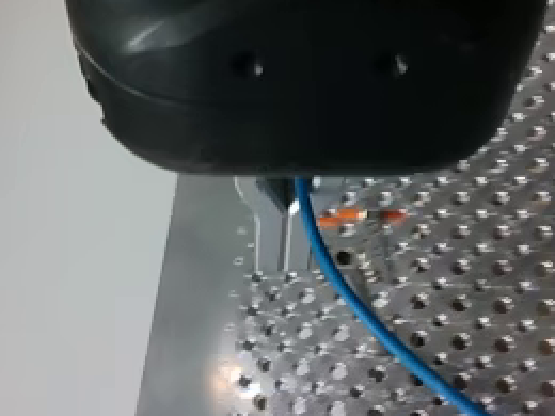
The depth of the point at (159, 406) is 36.1 cm.
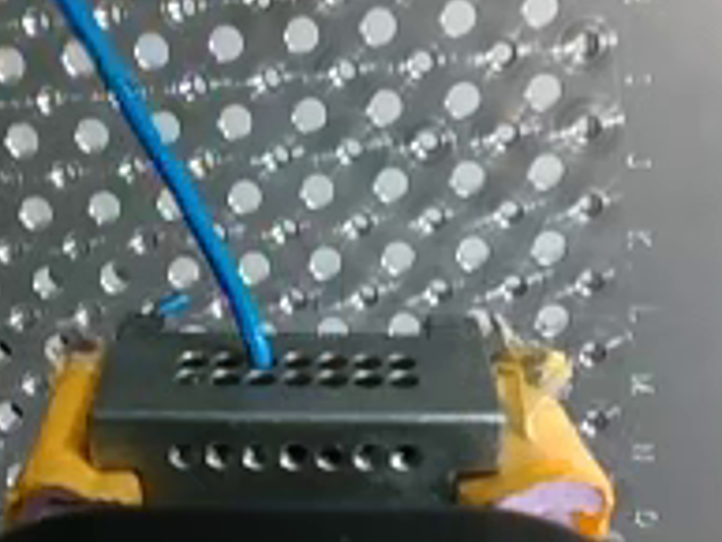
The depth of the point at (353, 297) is 31.4 cm.
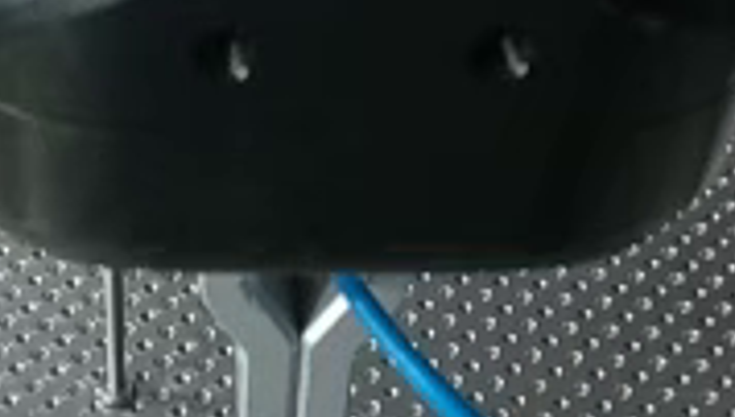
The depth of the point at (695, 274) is 69.0 cm.
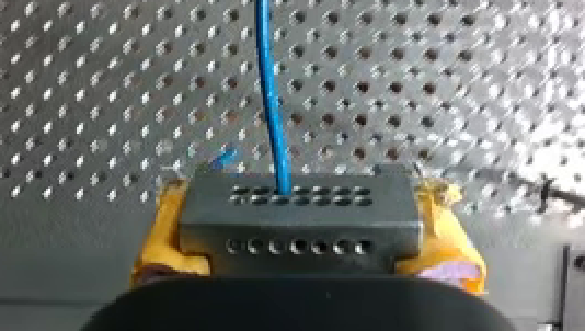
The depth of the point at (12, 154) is 41.0 cm.
